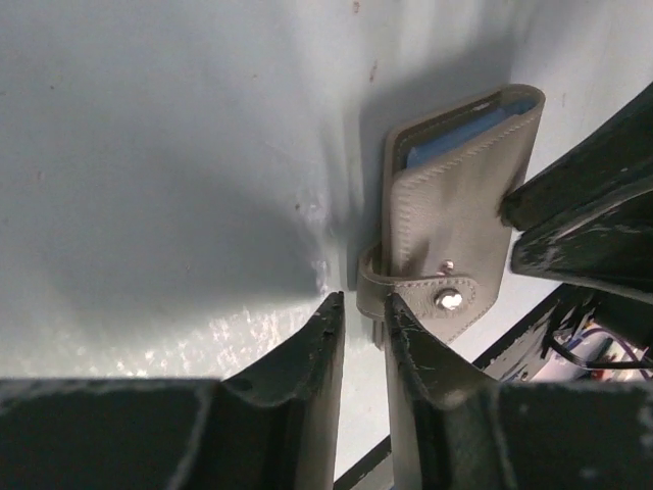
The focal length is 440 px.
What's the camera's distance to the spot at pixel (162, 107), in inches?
3.5

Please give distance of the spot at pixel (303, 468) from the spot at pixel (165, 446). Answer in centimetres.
3.5

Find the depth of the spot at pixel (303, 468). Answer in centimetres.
6.2

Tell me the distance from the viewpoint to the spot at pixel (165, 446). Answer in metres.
0.033

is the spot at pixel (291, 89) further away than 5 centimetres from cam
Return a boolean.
True

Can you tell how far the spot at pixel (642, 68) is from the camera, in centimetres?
24.1

